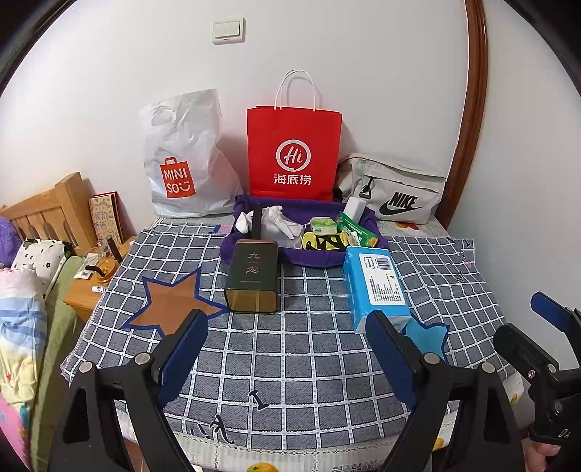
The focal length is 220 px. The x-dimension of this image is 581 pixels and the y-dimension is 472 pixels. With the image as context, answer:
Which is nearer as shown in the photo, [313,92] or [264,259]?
[264,259]

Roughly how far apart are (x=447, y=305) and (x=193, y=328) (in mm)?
475

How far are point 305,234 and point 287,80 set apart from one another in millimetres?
431

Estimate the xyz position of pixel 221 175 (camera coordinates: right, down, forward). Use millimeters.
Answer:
(-156, -183, 498)

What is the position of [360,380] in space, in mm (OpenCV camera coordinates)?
(106, 185, 272)

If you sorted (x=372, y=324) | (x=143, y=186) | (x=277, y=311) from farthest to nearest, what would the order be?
(x=143, y=186), (x=277, y=311), (x=372, y=324)

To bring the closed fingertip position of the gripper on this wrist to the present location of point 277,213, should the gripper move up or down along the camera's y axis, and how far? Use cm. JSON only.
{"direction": "up", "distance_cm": 11.9}

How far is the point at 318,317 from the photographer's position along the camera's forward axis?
1.170ft

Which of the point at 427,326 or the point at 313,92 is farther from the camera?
the point at 313,92

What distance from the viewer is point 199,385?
0.253 meters

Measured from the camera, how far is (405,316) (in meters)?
0.299

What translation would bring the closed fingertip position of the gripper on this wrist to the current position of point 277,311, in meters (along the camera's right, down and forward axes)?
(-0.016, 0.064, 0.232)

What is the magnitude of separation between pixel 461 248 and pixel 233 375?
27.06 inches

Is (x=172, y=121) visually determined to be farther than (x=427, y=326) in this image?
Yes

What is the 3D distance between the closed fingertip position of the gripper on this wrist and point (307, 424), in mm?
210

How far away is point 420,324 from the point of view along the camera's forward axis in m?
0.341

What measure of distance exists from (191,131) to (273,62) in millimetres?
308

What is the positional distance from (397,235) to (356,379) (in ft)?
1.364

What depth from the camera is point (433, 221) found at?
0.646m

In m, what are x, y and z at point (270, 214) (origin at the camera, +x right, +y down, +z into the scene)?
(-0.036, -0.082, 0.482)

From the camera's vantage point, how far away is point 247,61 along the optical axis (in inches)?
17.17

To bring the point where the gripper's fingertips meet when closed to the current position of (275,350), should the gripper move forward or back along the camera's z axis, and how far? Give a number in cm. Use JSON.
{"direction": "forward", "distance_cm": 17.6}

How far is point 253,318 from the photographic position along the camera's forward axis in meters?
0.347

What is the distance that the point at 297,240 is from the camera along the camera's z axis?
494 mm

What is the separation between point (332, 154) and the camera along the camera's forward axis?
511mm

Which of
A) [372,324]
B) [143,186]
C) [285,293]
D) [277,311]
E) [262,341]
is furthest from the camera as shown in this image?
[143,186]

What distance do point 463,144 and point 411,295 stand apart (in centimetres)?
61.3
